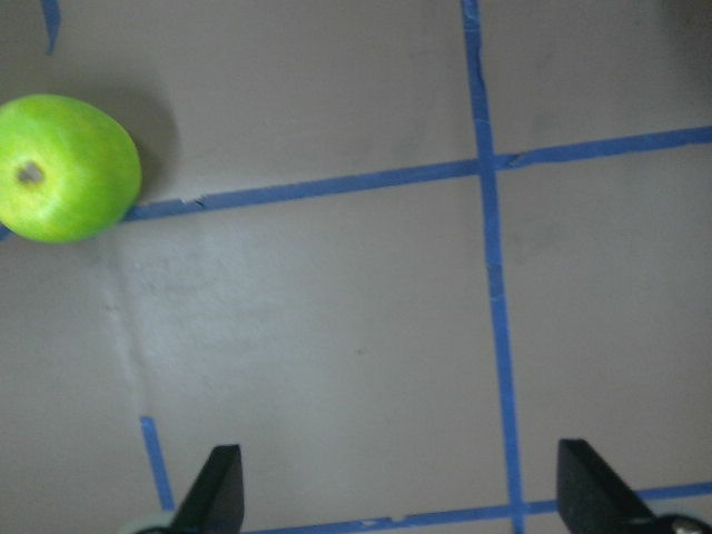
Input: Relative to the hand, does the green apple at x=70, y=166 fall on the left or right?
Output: left
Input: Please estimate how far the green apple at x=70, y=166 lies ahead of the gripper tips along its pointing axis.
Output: 11.4 centimetres
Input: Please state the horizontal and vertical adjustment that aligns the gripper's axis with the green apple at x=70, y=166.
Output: left 16.1 centimetres / up 9.9 centimetres
